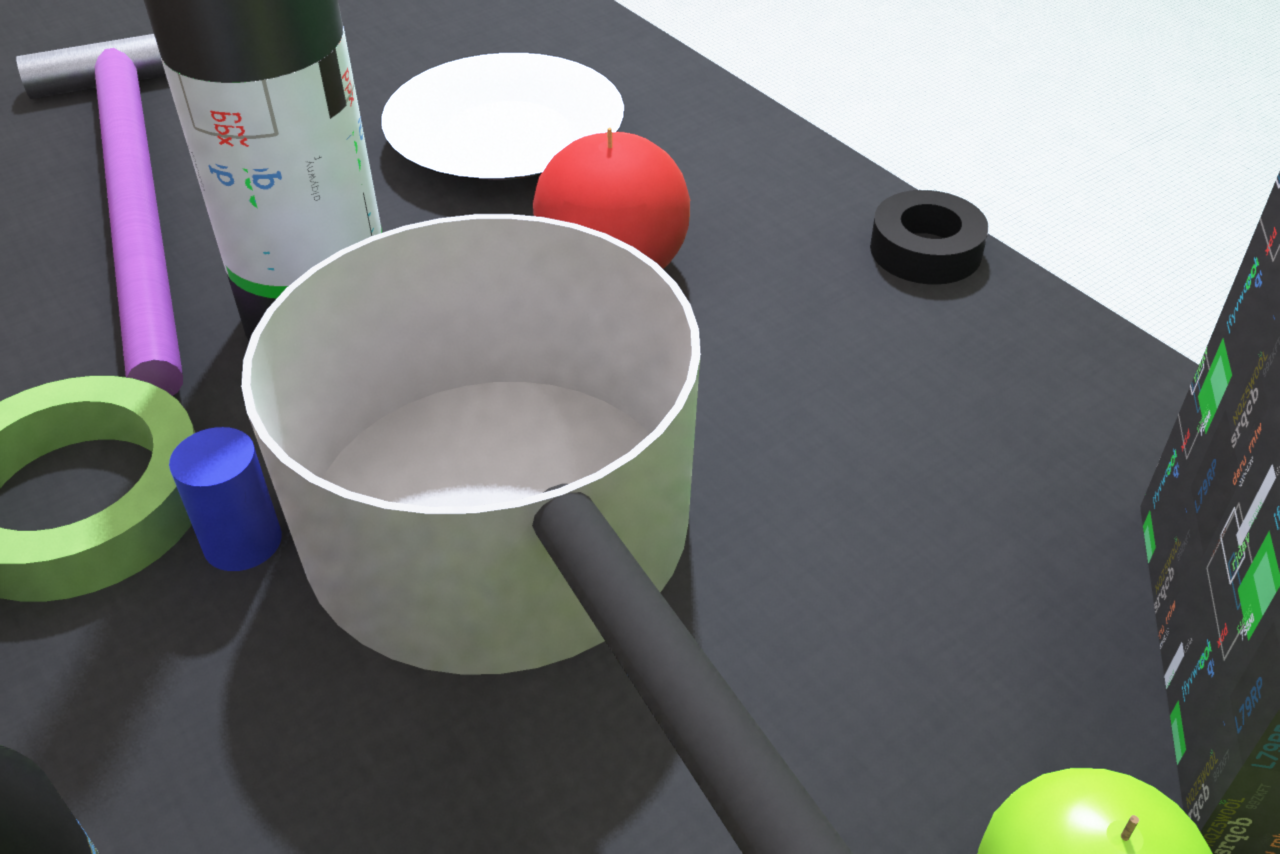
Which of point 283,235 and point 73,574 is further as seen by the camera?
point 283,235

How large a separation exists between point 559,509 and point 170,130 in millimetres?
487

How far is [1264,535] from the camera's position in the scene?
38.1 cm

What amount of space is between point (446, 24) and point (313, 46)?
37.4 centimetres

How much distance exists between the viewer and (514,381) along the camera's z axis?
579mm

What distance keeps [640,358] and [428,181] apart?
0.244 metres

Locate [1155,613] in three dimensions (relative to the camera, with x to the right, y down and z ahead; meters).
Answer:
(0.204, 0.074, 0.483)

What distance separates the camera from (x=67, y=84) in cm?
77.3

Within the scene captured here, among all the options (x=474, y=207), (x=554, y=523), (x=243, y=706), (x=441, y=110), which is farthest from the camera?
(x=441, y=110)

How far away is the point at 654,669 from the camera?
0.338m

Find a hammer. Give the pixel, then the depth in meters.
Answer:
[124, 191], 0.659 meters

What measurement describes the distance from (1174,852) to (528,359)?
337 mm

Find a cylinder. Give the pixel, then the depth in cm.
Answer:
(226,498), 47.5 cm

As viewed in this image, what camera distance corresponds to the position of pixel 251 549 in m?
0.498

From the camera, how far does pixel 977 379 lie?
584 mm

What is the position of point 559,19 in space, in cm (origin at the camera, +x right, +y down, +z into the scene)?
(-5.6, -28.5, 85.4)

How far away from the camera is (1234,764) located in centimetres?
38.2

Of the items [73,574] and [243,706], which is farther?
[73,574]

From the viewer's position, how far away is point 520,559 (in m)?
0.420
